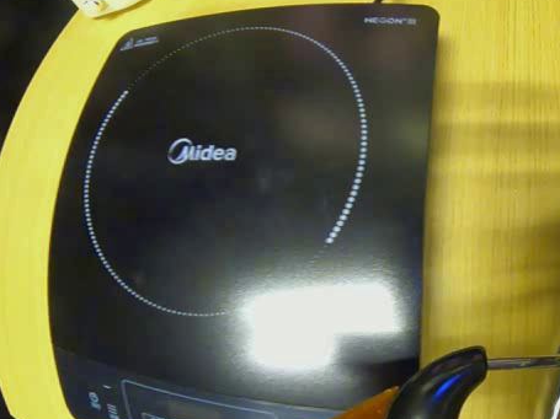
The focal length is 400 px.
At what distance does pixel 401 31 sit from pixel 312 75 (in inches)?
2.60

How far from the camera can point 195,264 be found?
227mm

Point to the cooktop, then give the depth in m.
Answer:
[238, 203], 0.226 m

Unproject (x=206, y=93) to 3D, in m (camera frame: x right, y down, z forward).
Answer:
(-0.056, -0.084, 0.253)

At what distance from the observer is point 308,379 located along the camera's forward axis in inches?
7.63

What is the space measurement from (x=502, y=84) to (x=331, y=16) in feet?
0.453

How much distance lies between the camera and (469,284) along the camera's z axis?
22.0cm

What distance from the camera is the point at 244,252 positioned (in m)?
0.218

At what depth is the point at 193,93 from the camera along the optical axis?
0.256 metres

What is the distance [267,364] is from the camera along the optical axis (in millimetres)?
202

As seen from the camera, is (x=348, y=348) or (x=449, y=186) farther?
(x=449, y=186)

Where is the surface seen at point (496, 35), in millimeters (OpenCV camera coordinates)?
(154, -166, 255)

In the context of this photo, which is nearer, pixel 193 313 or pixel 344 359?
pixel 344 359

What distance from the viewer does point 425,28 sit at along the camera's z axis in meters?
0.220

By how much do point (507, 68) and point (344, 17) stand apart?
132mm

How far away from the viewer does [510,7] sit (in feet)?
0.846

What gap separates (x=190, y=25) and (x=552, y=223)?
1.050 feet
